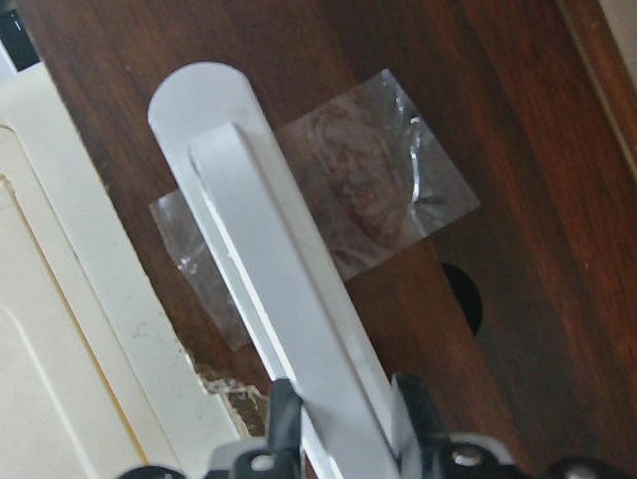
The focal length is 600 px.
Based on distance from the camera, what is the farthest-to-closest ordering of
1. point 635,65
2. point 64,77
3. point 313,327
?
point 635,65
point 64,77
point 313,327

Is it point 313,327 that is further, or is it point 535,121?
point 535,121

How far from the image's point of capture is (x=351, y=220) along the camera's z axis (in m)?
0.232

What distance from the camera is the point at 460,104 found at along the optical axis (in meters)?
0.241

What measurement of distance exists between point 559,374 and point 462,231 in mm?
72

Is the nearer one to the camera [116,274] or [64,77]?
[64,77]

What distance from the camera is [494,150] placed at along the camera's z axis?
243mm

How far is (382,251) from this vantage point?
9.22 inches

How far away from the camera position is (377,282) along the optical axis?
0.770 feet

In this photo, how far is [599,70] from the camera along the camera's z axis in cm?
24.5

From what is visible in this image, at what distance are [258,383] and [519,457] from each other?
11.2cm

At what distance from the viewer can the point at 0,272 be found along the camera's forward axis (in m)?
0.242

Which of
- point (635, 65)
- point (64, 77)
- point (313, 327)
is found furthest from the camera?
point (635, 65)

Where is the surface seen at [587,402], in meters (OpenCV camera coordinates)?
(0.111, 0.067, 0.250)

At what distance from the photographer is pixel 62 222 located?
240 millimetres

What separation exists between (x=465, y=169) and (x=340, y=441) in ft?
0.429

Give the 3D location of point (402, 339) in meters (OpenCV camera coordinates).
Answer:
(0.033, 0.039, 0.237)

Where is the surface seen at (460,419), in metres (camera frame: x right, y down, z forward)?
(0.057, 0.072, 0.241)

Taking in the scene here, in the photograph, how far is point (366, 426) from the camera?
152mm

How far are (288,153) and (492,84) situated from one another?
8.7 cm

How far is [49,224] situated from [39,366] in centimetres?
5.9

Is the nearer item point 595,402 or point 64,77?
point 64,77

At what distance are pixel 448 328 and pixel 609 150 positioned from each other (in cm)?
9.8
